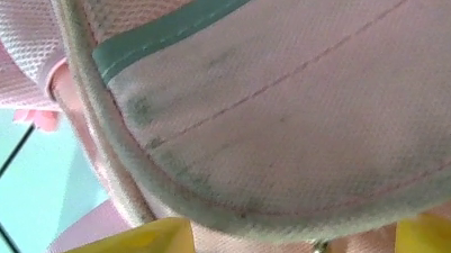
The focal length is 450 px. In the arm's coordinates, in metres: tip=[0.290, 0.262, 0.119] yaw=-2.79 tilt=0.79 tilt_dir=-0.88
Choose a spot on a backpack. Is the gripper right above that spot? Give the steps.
Backpack: pixel (254, 47)
Spot straight below the gripper: (292, 238)
Gap right in the picture: about -0.005 m
Gap up in the picture: about 0.040 m
Picture right, in the arm's axes = (cos(yaw), sin(yaw)) = (cos(-2.79), sin(-2.79)) = (-0.939, -0.344)
Picture up, in the arm's axes = (-sin(yaw), cos(yaw)) = (0.344, -0.939)
Move = gap right * picture right + gap up * picture up = -0.005 * (-0.939, -0.344) + 0.040 * (0.344, -0.939) = (0.018, -0.036) m
Goal = tip + move = (0.290, 0.262) + (0.018, -0.036) = (0.308, 0.226) m
Distance to move = sqrt(0.018^2 + (-0.036)^2) = 0.040 m
Lined up (within 0.02 m)? 0.040 >= 0.02, so no
